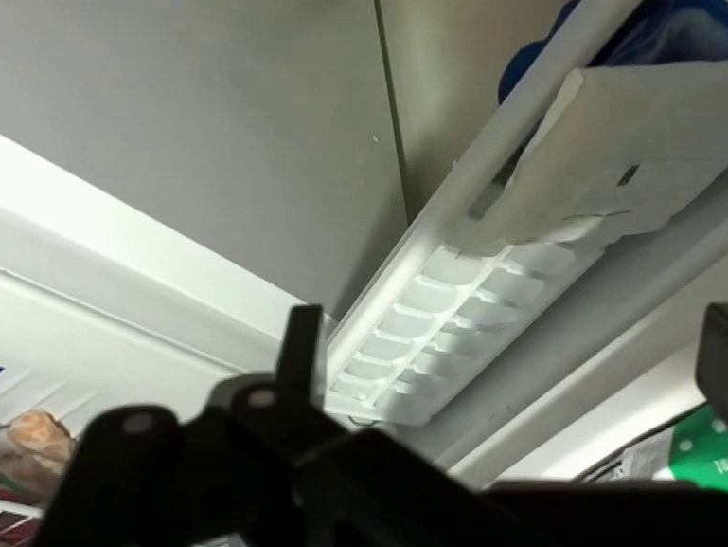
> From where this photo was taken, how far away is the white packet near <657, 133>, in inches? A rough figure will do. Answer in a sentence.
In this image, the depth of the white packet near <657, 133> is roughly 13 in.
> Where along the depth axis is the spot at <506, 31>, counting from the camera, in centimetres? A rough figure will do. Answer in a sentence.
The range from the camera to the spot at <506, 31> is 112 cm.
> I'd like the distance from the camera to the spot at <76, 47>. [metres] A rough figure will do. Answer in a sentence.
The z-distance from the camera to the spot at <76, 47> is 0.62 m.
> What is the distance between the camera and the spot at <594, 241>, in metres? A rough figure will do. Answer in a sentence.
The spot at <594, 241> lies at roughly 0.43 m from the camera.
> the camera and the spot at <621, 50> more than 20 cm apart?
yes
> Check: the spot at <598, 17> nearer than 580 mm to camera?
yes
